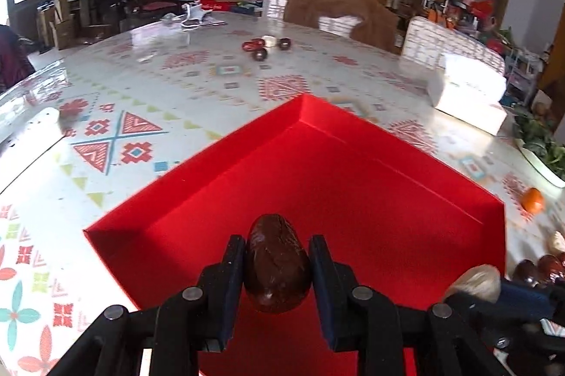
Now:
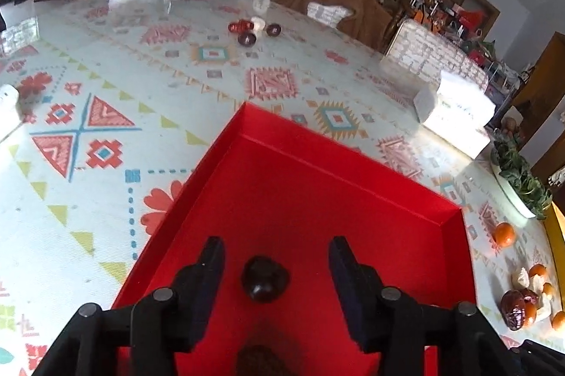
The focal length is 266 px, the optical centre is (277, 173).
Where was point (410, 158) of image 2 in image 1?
[424, 137]
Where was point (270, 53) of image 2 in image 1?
[282, 64]
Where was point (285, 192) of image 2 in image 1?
[295, 169]
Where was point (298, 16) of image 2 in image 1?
[309, 30]
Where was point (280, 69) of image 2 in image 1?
[292, 75]
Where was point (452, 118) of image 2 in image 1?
[463, 96]
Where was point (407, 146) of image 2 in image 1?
[420, 127]
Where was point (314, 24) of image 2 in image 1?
[324, 35]
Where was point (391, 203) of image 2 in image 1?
[404, 174]
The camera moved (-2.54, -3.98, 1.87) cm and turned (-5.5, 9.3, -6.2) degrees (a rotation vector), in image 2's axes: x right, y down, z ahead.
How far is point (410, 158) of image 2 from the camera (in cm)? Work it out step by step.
Same point in image 1: (424, 137)
Lens distortion: too large to triangulate
Depth by eye ≈ 30.9 cm
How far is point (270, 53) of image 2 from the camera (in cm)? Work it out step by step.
Same point in image 1: (282, 64)
Lens distortion: too large to triangulate
Depth by eye ≈ 37.3 cm
